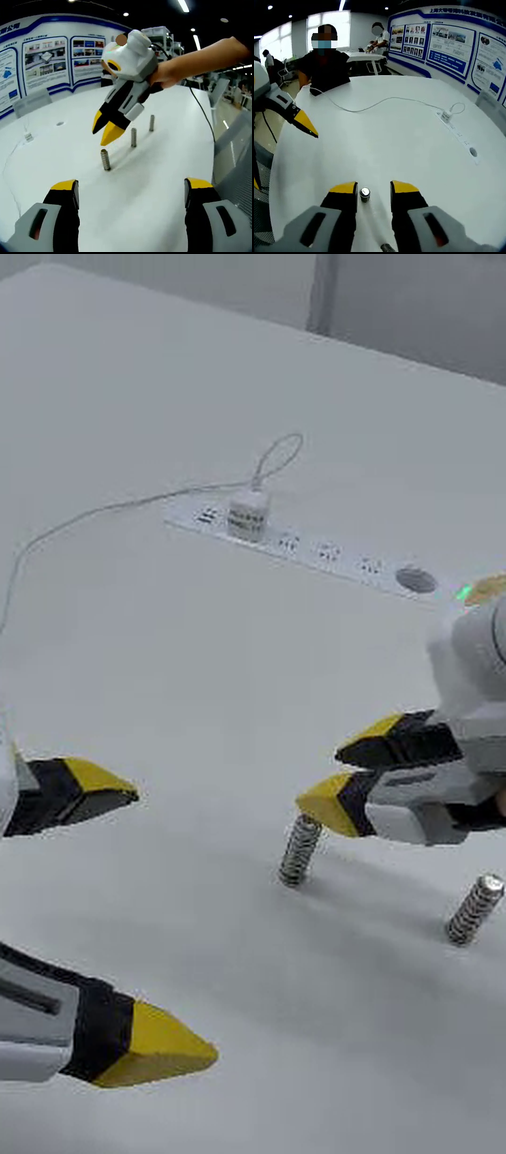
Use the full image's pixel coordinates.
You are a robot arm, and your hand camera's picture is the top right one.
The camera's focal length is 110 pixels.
How much distance separates the camera from the point at (349, 140)? I need it in centimeters. Digits only. 26.9
How far back from the lens is the point at (465, 141)? I need it in centimeters. Digits only. 30.5
i need the depth for the point at (396, 62)
I need it in centimeters. Digits only. 359.9
What's the z-distance of the point at (359, 206) from the camera? I need it in centimeters. Digits only. 15.7
Check which of the point at (445, 172) and the point at (439, 58) is farther from the camera. point at (439, 58)
The point at (454, 174) is how far from the camera? I need it in centimeters. Digits only. 21.3
